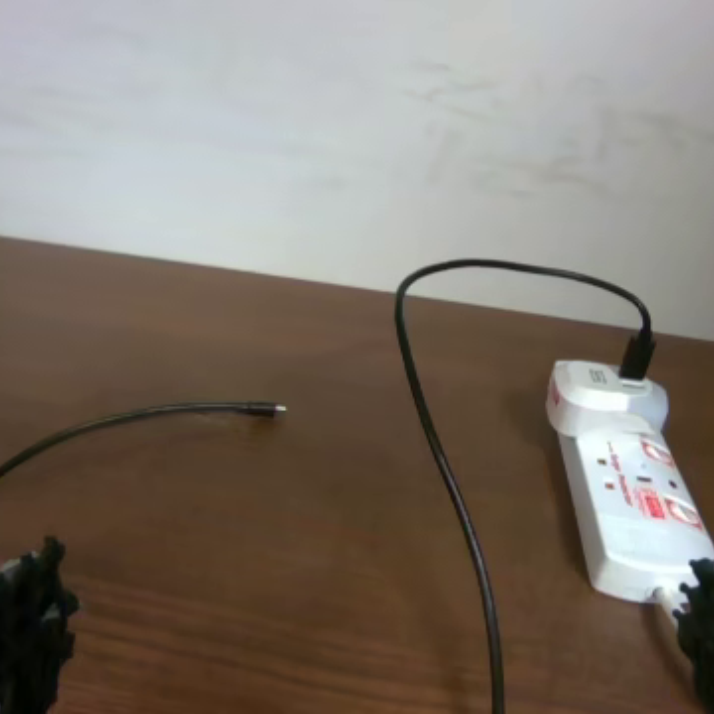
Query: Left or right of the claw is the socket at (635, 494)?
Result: The socket at (635, 494)? right.
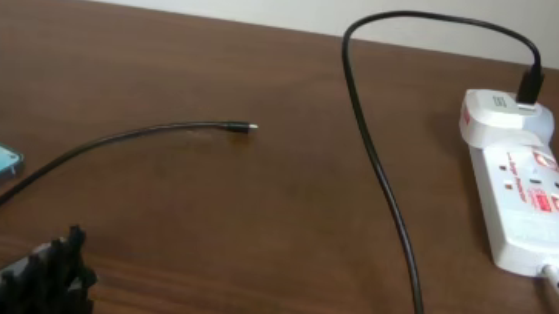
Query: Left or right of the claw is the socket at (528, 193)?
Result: The socket at (528, 193)? right.
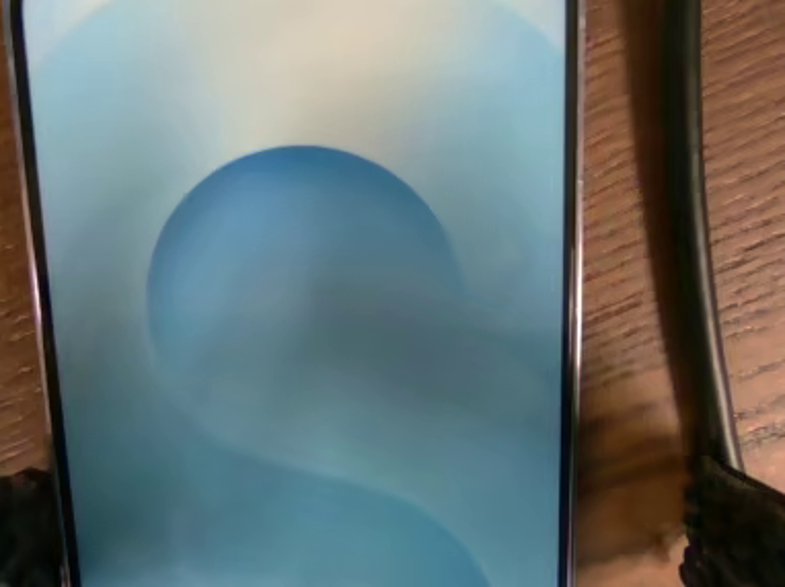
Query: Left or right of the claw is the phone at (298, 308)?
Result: The phone at (298, 308)? left.
